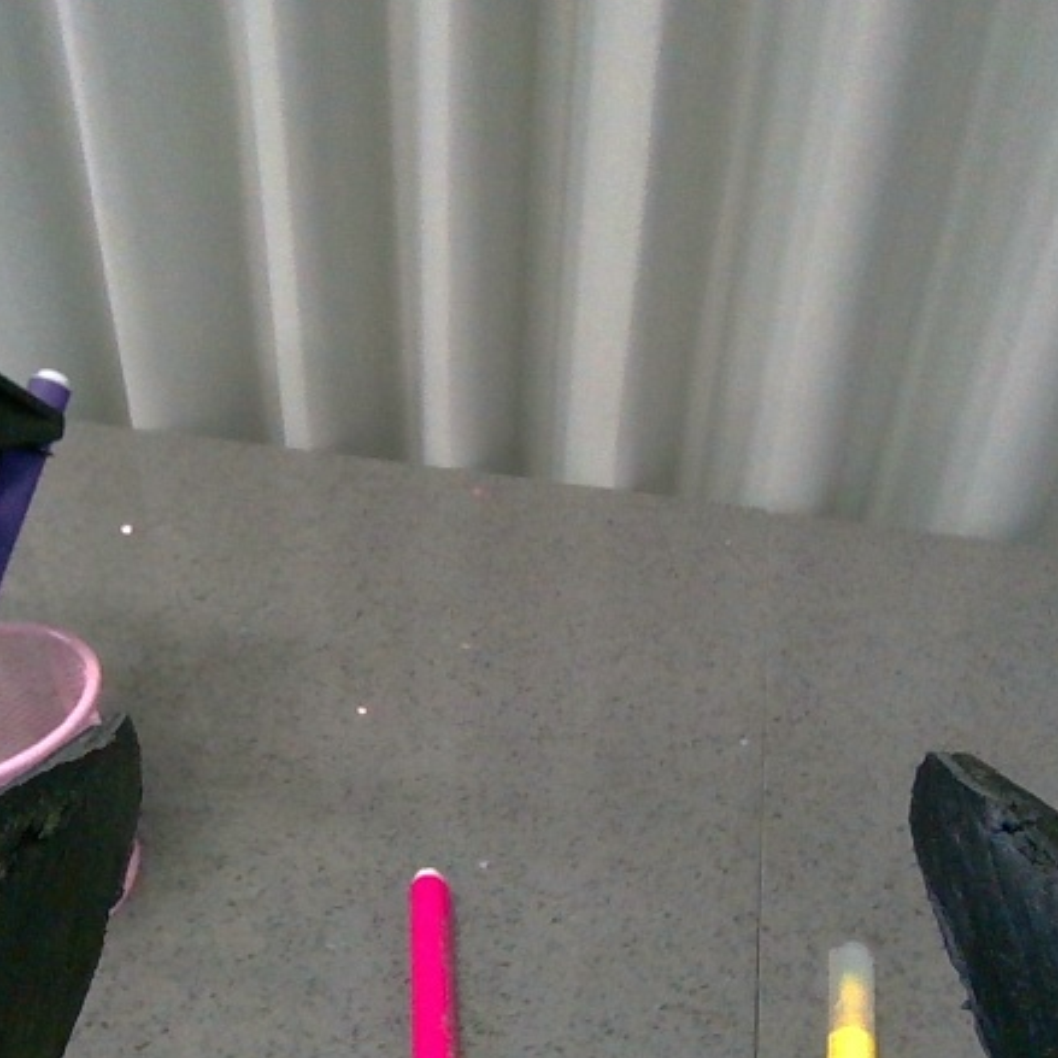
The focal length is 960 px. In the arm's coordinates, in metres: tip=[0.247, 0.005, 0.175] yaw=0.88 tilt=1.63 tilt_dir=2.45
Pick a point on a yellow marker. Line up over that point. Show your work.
Yellow marker: pixel (849, 1047)
Going straight down, the gripper lands: below the image
Offset right in the image ≈ 0.118 m
Offset up in the image ≈ 0.130 m
Image right, in the arm's axes = (cos(yaw), sin(yaw)) = (cos(0.88), sin(0.88)) = (0.637, 0.771)
Image up, in the arm's axes = (-sin(yaw), cos(yaw)) = (-0.771, 0.637)
Move = offset right × image right + offset up × image up = 0.118 × (0.637, 0.771) + 0.130 × (-0.771, 0.637) = (-0.025, 0.174) m
Goal = tip + move = (0.247, 0.005) + (-0.025, 0.174) = (0.222, 0.179) m
Distance to move = √((-0.025)² + 0.174²) = 0.176 m
Lined up already (within 0.02 m)? 0.176 ≥ 0.02, so no
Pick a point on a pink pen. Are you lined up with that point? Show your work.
Pink pen: pixel (432, 974)
Going straight down, the gripper lands: below the image
Offset right in the image ≈ -0.022 m
Offset up in the image ≈ 0.160 m
Image right, in the arm's axes = (cos(yaw), sin(yaw)) = (cos(0.88), sin(0.88)) = (0.637, 0.771)
Image up, in the arm's axes = (-sin(yaw), cos(yaw)) = (-0.771, 0.637)
Move = offset right × image right + offset up × image up = -0.022 × (0.637, 0.771) + 0.160 × (-0.771, 0.637) = (-0.137, 0.085) m
Goal = tip + move = (0.247, 0.005) + (-0.137, 0.085) = (0.110, 0.090) m
Distance to move = √((-0.137)² + 0.085²) = 0.161 m
Lined up (within 0.02 m)? 0.161 ≥ 0.02, so no
